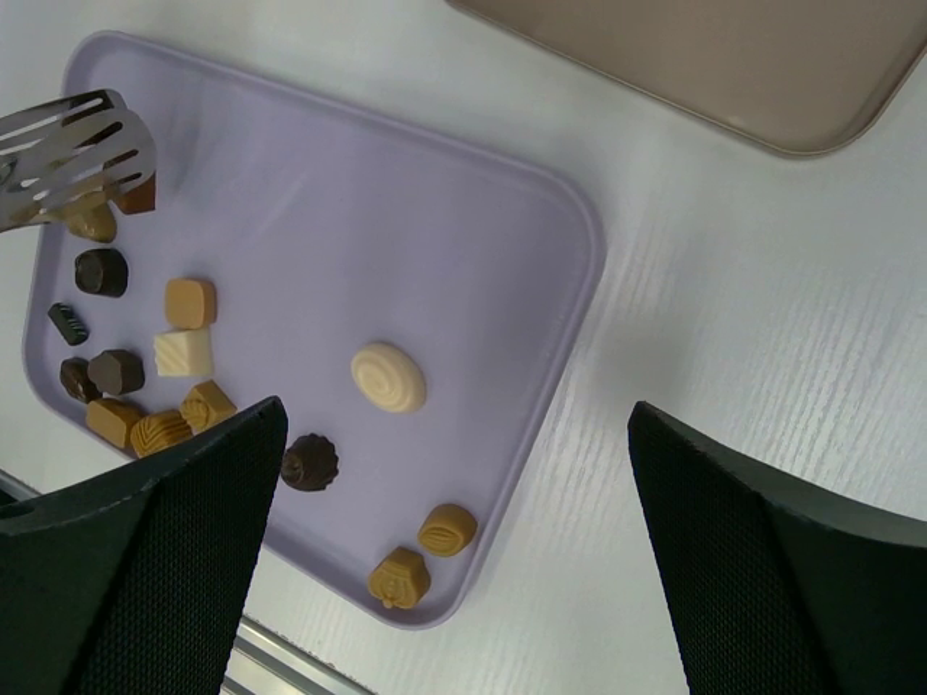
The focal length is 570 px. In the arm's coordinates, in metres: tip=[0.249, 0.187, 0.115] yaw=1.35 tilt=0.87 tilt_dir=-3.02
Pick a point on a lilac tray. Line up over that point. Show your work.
Lilac tray: at (345, 228)
Spot straight below the gripper: (544, 374)
Offset right in the image ≈ -0.097 m
Offset up in the image ≈ 0.065 m
Image right, in the arm's axes = (cos(yaw), sin(yaw)) = (cos(1.35), sin(1.35)) = (0.219, 0.976)
Image up, in the arm's axes = (-sin(yaw), cos(yaw)) = (-0.976, 0.219)
Move = offset right * image right + offset up * image up = -0.097 * (0.219, 0.976) + 0.065 * (-0.976, 0.219) = (-0.085, -0.080) m
New position = tip + move = (0.249, 0.187) + (-0.085, -0.080) = (0.164, 0.107) m
Length of the move = sqrt((-0.085)^2 + (-0.080)^2) = 0.117 m
Lined up before the move (within 0.02 m)? 0.117 >= 0.02, so no
